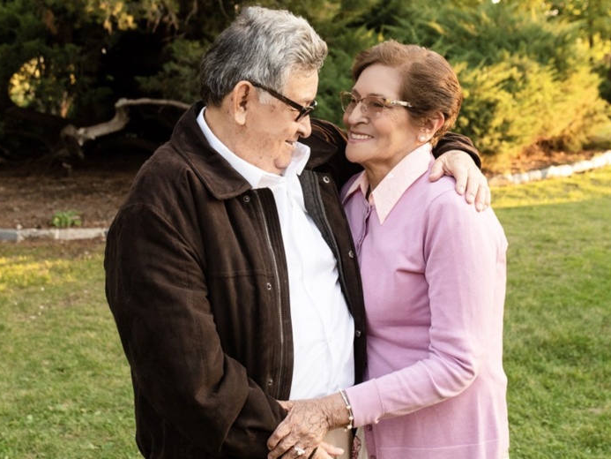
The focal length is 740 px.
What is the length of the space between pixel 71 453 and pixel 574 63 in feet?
39.1

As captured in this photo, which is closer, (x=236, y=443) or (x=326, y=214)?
(x=236, y=443)

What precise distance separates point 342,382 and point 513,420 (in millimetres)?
2585

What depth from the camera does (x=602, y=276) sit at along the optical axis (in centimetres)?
683

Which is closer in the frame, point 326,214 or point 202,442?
point 202,442

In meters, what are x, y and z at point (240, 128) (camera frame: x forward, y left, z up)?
(2.02, 0.18, 0.28)

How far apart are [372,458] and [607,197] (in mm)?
9258

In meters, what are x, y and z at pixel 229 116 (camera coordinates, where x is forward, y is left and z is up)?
(2.01, 0.21, 0.31)

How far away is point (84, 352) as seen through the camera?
17.6 feet

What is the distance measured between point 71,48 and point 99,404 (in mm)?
7757

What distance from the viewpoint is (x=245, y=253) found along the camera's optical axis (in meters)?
1.92

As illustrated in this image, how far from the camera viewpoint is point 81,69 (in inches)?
454

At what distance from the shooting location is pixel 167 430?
78.2 inches

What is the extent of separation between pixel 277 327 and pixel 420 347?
1.43 ft

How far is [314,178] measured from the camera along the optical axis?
227 cm

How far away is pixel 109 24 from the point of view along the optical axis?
9033 millimetres

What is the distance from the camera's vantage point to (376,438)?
218 cm

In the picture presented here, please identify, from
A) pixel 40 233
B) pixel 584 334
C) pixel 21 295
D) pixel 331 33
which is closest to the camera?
pixel 584 334

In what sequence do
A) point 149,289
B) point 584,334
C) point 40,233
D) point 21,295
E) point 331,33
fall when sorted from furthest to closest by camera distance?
1. point 331,33
2. point 40,233
3. point 21,295
4. point 584,334
5. point 149,289

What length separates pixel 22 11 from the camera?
37.4 ft

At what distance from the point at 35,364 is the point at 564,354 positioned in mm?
3746

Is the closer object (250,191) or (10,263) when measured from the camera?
(250,191)

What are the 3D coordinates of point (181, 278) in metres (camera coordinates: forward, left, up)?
(1.78, 0.30, -0.12)
